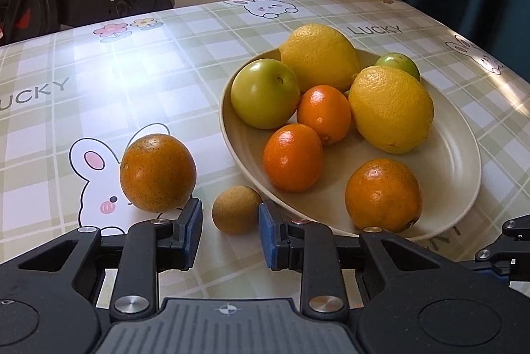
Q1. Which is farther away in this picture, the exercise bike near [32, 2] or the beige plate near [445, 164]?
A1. exercise bike

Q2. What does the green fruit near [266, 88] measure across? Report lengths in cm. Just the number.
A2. 4.4

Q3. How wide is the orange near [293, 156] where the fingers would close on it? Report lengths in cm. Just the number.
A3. 3.4

